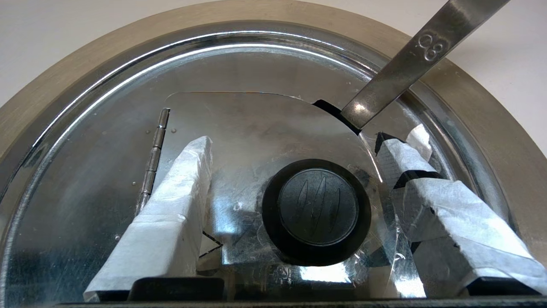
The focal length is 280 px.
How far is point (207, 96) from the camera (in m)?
0.121
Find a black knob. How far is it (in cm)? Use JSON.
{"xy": [316, 211], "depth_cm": 11.1}
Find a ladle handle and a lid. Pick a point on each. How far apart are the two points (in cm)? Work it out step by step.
Ladle handle: pixel (406, 63), depth ≈ 12.6 cm
Lid: pixel (256, 119), depth ≈ 11.5 cm
Difference in the image plane ≈ 7.3 cm
Depth difference = 12.6 - 11.5 = 1.1 cm
Straight-line distance = √(difference in the image plane² + depth difference²) = √(7.3² + 1.1²) = 7.4 cm
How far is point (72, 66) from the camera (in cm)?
15.3
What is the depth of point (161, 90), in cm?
14.0
